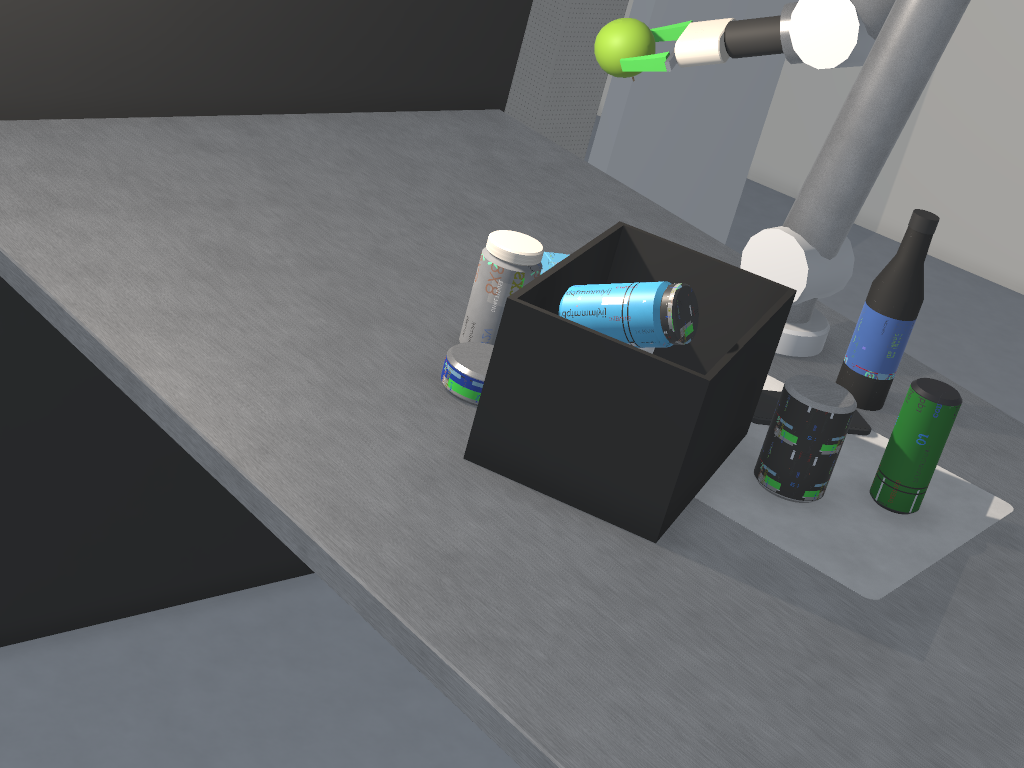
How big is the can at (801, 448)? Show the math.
Actual size ~ 12.5 cm
Edge pixels: (784, 498), (826, 379)
Size in the image = sqrt((826 - 784)**2 + (498 - 379)**2) = 126 px
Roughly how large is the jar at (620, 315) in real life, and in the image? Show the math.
Actual size ~ 12.2 cm
Edge pixels: (566, 318), (698, 312)
Size in the image = sqrt((698 - 566)**2 + (318 - 312)**2) = 132 px
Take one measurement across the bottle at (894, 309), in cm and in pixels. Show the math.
Actual size ~ 5.8 cm
Edge pixels: (866, 299), (916, 318)
Size in the image = sqrt((916 - 866)**2 + (318 - 299)**2) = 53 px
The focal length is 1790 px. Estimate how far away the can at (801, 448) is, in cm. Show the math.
Distance = focal length * actual size / size in the image = 1790 * 12.5 / 126 = 177.6 cm
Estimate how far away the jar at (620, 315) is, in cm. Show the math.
Distance = focal length * actual size / size in the image = 1790 * 12.2 / 132 = 165.4 cm
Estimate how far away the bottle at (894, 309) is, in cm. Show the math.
Distance = focal length * actual size / size in the image = 1790 * 5.8 / 53 = 195.9 cm
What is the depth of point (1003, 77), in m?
5.053
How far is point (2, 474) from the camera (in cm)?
242.6
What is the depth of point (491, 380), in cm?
164.6
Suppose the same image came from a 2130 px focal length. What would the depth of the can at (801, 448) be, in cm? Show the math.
Distance = focal length * actual size / size in the image = 2130 * 12.5 / 126 = 211.3 cm
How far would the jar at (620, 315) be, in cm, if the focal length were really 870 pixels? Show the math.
Distance = focal length * actual size / size in the image = 870 * 12.2 / 132 = 80.4 cm
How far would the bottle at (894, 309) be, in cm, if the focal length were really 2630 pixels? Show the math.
Distance = focal length * actual size / size in the image = 2630 * 5.8 / 53 = 287.8 cm
